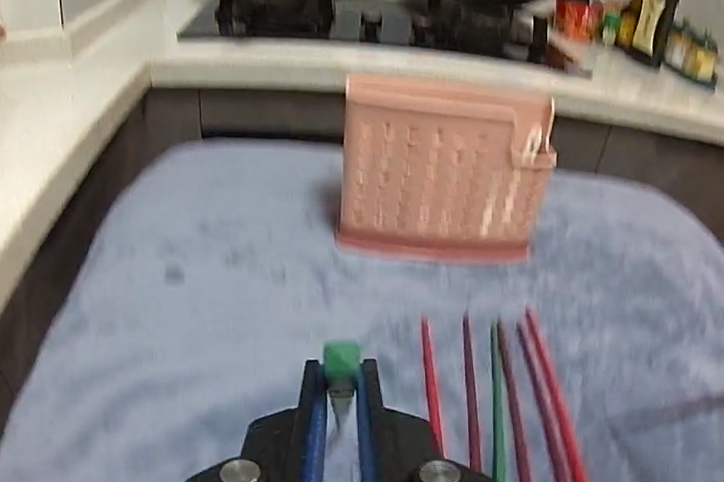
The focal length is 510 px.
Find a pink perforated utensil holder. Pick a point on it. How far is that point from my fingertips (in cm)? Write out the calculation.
Where the fingertips would meet: at (339, 374), depth ≈ 13.1 cm
Pink perforated utensil holder: at (445, 172), depth ≈ 42.5 cm
Forward = object depth - fingertip depth = 42.5 - 13.1 = 29.4 cm
Right of the fingertips ≈ 9.0 cm
Down from the fingertips ≈ -9.4 cm
Distance = sqrt(forward^2 + right^2 + down^2) = sqrt(29.4^2 + 9.0^2 + (-9.4)^2) = 32.2 cm
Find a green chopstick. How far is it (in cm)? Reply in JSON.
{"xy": [341, 362], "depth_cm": 11.5}
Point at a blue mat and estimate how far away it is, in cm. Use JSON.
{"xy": [192, 367], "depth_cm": 34.9}
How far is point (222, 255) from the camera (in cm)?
45.3
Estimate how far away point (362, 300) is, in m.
0.418
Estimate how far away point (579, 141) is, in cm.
85.4
